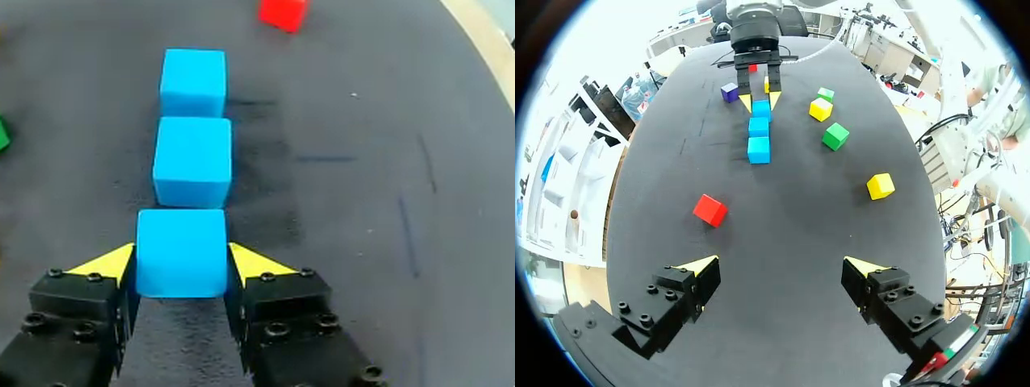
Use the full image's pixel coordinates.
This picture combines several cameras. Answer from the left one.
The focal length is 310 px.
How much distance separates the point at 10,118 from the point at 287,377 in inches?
7.38

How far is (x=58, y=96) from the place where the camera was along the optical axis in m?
0.146

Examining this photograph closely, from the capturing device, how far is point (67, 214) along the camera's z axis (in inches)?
4.84

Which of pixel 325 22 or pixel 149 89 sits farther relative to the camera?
pixel 325 22

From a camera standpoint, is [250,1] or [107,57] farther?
[250,1]

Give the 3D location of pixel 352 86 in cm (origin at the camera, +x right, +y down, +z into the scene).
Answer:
(6.7, -6.8, 19.0)

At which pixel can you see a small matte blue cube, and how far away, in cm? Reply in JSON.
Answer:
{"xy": [180, 241], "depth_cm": 9.6}

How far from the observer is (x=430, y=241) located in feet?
0.508

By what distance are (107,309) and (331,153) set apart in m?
0.135

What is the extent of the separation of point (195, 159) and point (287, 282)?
0.196 feet

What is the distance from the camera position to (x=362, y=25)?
0.226 metres

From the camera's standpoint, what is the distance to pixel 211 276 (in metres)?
0.094

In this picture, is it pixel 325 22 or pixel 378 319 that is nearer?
pixel 378 319

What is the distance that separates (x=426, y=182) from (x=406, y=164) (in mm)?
18

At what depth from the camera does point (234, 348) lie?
0.385 feet

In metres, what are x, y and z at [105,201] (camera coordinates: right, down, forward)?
(-0.070, 0.006, 0.130)

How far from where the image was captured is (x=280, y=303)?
0.245ft

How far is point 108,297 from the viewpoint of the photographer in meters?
0.066

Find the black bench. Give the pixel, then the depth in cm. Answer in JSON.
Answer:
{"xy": [400, 164], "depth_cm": 17.2}
